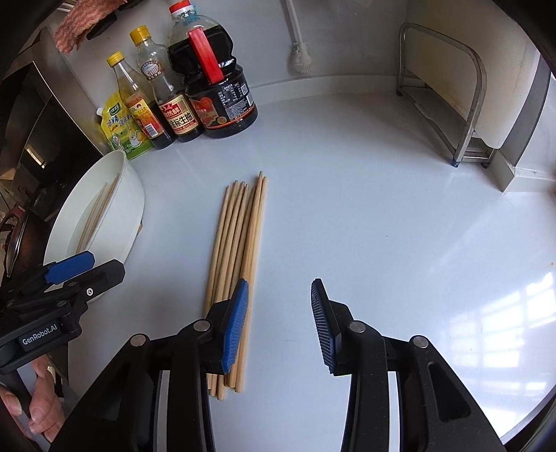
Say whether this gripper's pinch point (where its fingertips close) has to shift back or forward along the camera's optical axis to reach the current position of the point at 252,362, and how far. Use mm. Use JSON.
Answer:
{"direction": "forward", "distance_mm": 37}

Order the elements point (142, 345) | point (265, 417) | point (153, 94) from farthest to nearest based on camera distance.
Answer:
point (153, 94)
point (265, 417)
point (142, 345)

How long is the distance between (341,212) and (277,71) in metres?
0.307

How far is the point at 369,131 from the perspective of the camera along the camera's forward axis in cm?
26.8

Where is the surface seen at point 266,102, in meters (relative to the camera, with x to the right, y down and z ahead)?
(-0.025, -0.266, 0.361)

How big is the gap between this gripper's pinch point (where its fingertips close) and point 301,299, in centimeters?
6.2

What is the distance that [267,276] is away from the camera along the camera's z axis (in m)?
0.202

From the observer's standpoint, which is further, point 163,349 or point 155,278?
point 155,278

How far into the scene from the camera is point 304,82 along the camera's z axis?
321mm

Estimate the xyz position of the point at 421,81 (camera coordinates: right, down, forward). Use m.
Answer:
(0.285, -0.312, 0.269)

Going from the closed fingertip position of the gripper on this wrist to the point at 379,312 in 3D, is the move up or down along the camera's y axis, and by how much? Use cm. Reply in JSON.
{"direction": "down", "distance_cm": 2.9}

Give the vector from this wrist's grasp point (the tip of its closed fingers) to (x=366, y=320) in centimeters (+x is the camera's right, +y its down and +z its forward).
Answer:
(7.4, 3.5, 3.4)

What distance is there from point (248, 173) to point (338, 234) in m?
0.145

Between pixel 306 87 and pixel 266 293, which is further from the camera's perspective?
pixel 306 87

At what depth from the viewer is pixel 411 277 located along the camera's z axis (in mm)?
169

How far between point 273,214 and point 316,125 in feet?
0.560

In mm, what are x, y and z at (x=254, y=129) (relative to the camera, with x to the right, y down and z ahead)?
(-42, -180, 324)

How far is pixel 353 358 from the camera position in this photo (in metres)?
0.066

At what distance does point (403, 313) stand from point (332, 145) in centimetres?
22.5

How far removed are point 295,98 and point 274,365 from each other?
16.74 inches

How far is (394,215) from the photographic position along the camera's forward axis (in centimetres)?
20.1

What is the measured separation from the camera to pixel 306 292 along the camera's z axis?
187 mm

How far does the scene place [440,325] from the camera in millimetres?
140

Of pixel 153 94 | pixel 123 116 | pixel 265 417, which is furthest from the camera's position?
pixel 123 116

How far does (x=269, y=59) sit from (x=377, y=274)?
1.277 ft

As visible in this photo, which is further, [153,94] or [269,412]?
[153,94]

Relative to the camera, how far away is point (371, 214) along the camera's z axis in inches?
8.18
